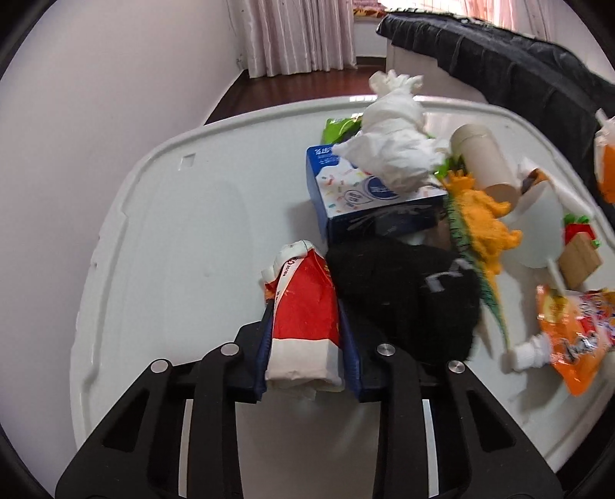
the black cloth at (408, 292) distance from viewpoint: 9.4 cm
farther one between the spot at (245, 68) and the cardboard tube at (484, 161): The spot at (245, 68)
nearer the camera, the blue tissue box at (369, 200) or the white table at (173, 230): The blue tissue box
the orange toy dinosaur at (481, 219) z-depth: 11.3 cm
extra depth of the spot at (251, 106) over the spot at (336, 329): 106.4 cm
